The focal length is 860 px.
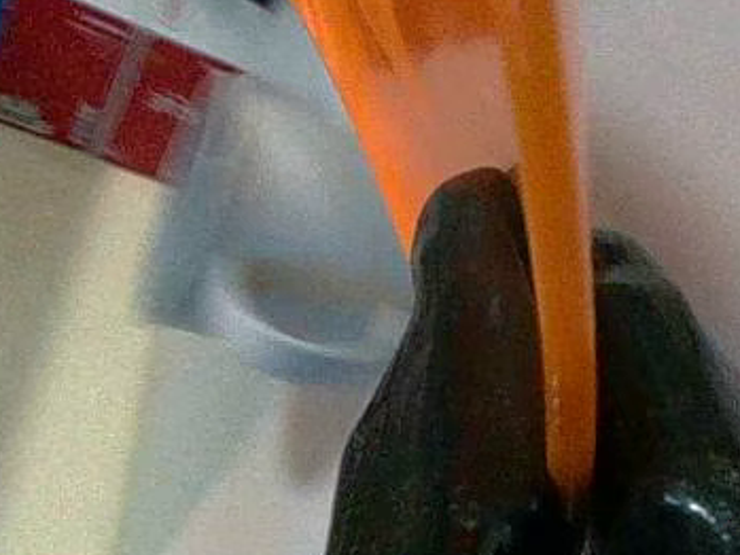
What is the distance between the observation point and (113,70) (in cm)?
75.5

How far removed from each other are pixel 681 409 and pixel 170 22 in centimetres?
75.1

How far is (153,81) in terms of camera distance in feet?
2.49

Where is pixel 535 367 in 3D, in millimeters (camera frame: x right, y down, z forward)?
(12, 7, 64)

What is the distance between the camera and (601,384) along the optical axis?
0.210 feet

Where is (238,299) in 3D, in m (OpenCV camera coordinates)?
(-0.033, 0.005, 0.229)

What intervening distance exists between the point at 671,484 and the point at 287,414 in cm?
26.6

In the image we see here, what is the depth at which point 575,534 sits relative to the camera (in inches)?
2.47

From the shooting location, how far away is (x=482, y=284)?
6.9 cm

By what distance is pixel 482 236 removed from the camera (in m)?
0.07

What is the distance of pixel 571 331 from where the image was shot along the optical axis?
0.06m

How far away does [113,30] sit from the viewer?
0.73 m

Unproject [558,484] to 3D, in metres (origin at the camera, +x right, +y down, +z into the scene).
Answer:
(0.014, 0.015, 0.061)

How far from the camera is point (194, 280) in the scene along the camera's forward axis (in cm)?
23.3
